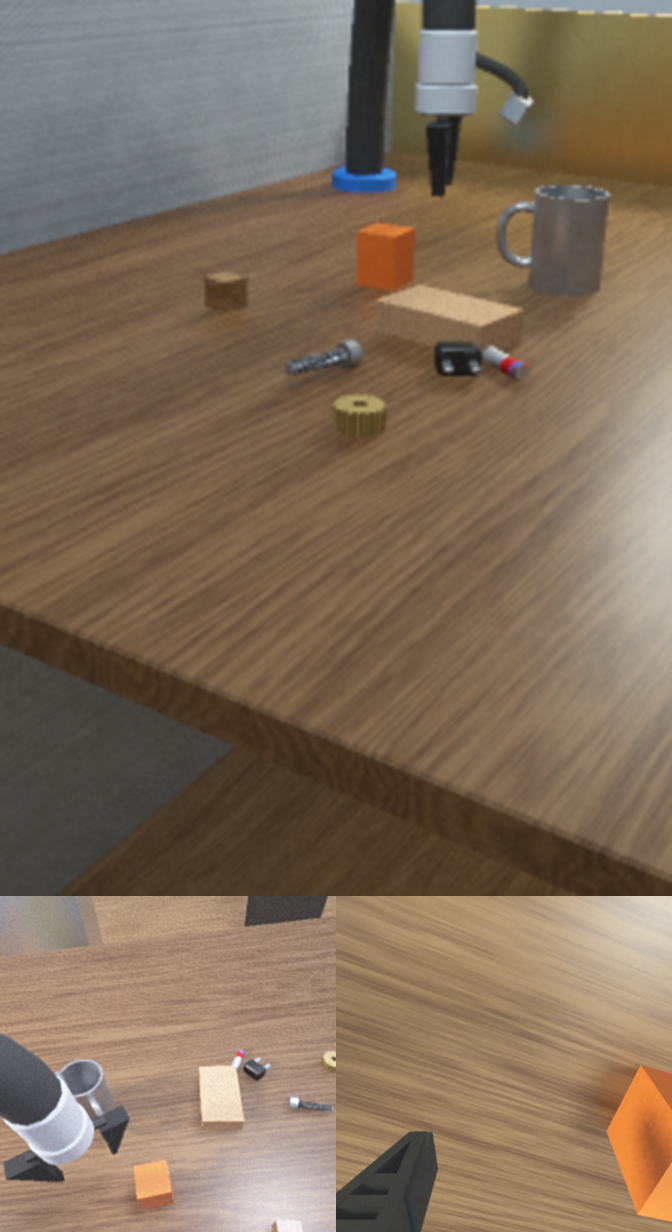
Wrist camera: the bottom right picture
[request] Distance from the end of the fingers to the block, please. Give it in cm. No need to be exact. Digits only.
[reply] 7
